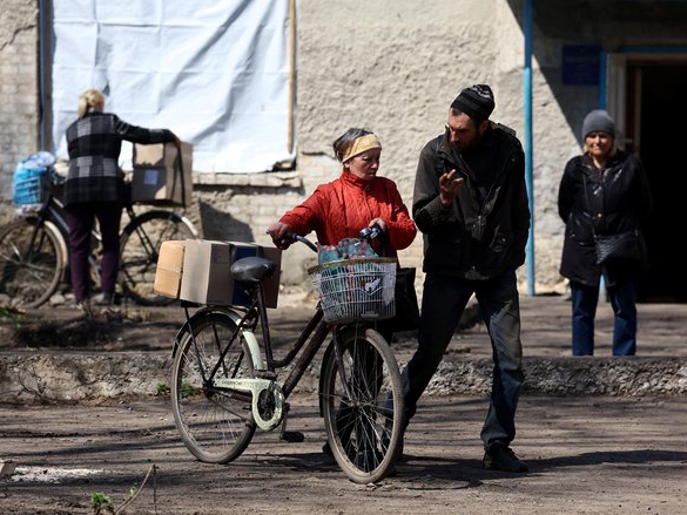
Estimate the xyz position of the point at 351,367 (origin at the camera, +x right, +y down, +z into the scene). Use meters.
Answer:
(0.04, 0.48, 12.56)

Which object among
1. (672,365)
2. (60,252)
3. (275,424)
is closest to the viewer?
(275,424)

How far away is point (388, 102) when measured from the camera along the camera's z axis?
2813 cm

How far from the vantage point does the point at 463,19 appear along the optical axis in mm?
28035

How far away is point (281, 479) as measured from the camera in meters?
12.5

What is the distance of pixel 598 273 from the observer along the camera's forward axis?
18099mm

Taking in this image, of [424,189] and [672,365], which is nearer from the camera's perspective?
[424,189]

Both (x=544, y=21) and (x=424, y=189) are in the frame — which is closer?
(x=424, y=189)

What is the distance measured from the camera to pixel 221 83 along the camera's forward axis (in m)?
28.2

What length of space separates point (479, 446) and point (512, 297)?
5.10ft

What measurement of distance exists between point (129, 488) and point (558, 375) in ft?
20.2

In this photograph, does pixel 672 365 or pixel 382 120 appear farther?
pixel 382 120

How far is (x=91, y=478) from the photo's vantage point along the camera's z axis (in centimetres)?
1239

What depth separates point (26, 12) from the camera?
27.7 meters

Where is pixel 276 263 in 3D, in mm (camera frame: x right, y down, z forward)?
(-310, 27, 13476)

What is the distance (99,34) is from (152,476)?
15983 millimetres

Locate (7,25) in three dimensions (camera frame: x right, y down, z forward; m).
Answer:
(-3.20, -2.21, 27.66)

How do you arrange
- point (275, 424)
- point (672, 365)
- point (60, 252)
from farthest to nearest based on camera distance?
point (60, 252) → point (672, 365) → point (275, 424)

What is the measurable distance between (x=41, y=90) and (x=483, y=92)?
51.2ft

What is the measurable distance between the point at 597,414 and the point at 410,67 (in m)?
11.9

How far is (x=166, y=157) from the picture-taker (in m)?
25.7

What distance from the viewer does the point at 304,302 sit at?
2772 centimetres

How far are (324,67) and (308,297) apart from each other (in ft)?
7.35
